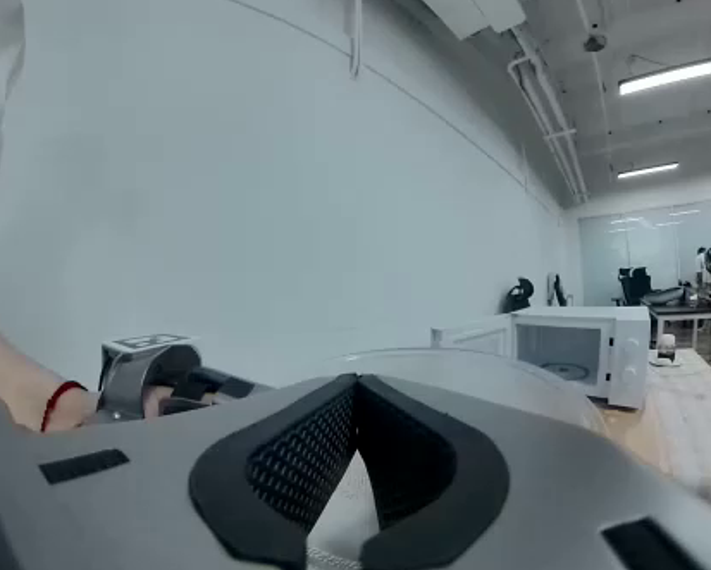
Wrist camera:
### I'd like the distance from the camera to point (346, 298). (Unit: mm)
~922 mm

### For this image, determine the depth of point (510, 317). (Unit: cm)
~79.1 cm

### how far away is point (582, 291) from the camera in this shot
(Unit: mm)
~4690 mm

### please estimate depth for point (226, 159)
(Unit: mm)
~637 mm

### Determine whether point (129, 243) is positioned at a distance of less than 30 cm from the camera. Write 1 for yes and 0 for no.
0

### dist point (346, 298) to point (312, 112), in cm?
~68.4 cm

